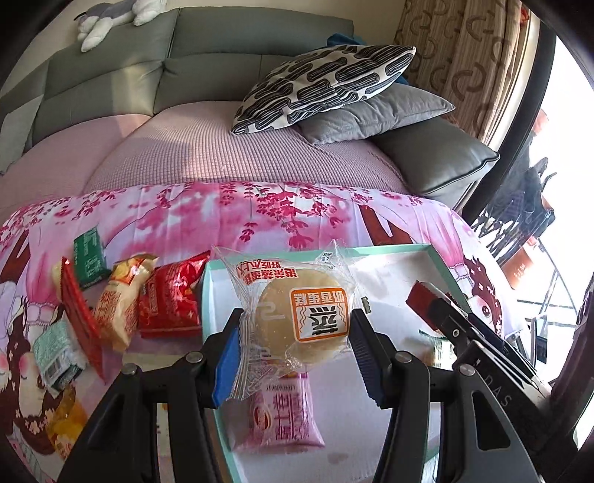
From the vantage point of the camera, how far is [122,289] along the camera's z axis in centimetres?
15.2

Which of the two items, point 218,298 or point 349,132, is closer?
point 218,298

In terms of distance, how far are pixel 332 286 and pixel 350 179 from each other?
0.35m

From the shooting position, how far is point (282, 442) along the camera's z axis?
0.12 meters

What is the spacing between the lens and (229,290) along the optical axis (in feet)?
0.71

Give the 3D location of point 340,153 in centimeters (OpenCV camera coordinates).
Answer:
(9.6, -22.3, 45.4)

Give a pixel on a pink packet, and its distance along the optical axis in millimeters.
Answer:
[286,412], 125 millimeters

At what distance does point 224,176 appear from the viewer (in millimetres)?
356

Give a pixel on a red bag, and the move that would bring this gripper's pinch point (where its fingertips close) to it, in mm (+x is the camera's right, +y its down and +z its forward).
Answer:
(171, 301), offset (-97, 1, 26)

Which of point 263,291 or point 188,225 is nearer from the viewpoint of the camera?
point 263,291

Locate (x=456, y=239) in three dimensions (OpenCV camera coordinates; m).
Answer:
(0.311, -0.033, 0.361)

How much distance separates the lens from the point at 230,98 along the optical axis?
0.67 metres

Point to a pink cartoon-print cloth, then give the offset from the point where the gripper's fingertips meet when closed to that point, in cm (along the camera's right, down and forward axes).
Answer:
(260,216), offset (-4.6, -8.6, 15.9)

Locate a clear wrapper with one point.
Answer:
(301, 320)

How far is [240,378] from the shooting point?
0.10m

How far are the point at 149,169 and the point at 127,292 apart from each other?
291 millimetres

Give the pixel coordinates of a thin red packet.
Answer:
(80, 316)

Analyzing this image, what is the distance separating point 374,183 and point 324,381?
0.39 meters

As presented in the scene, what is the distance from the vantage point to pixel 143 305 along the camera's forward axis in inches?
6.34

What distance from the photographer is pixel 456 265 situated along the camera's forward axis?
1.027 ft

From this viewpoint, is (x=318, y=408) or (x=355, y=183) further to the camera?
(x=355, y=183)

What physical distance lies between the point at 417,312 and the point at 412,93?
548mm

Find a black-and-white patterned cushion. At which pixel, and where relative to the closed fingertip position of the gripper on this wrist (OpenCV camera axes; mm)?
(323,82), offset (54, -376, 220)
